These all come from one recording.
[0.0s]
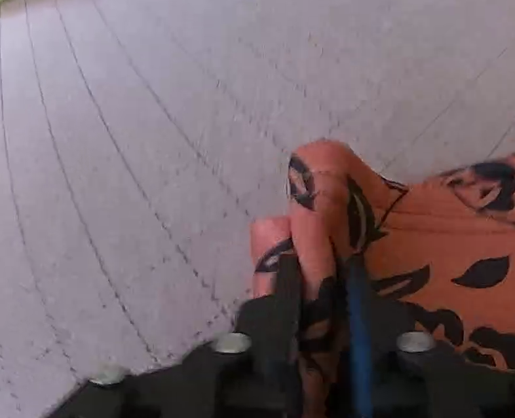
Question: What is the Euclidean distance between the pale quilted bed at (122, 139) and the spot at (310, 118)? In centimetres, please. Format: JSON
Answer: {"result_cm": 10.6}

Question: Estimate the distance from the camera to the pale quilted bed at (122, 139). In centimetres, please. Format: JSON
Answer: {"result_cm": 21.8}

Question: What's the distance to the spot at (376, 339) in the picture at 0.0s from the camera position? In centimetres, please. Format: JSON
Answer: {"result_cm": 8.2}

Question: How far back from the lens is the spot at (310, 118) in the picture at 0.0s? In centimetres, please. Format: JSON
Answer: {"result_cm": 20.8}

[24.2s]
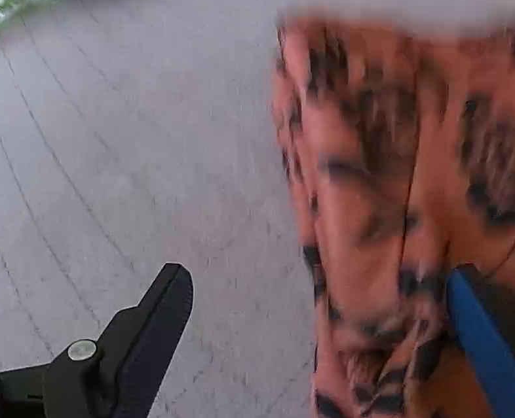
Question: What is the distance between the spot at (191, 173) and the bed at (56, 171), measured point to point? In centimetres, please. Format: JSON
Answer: {"result_cm": 8.8}

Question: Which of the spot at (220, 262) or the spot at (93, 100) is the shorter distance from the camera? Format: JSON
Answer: {"result": "spot at (220, 262)"}

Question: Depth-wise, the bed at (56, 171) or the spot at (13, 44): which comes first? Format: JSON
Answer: {"result": "bed at (56, 171)"}

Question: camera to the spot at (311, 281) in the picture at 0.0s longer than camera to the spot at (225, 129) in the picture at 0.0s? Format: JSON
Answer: {"result": false}

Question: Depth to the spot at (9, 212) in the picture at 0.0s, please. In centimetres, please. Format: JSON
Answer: {"result_cm": 20.0}

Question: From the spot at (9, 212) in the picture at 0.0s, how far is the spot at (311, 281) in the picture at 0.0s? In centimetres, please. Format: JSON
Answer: {"result_cm": 18.1}

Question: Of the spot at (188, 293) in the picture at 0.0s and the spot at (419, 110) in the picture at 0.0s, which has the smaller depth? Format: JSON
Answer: {"result": "spot at (188, 293) in the picture at 0.0s"}

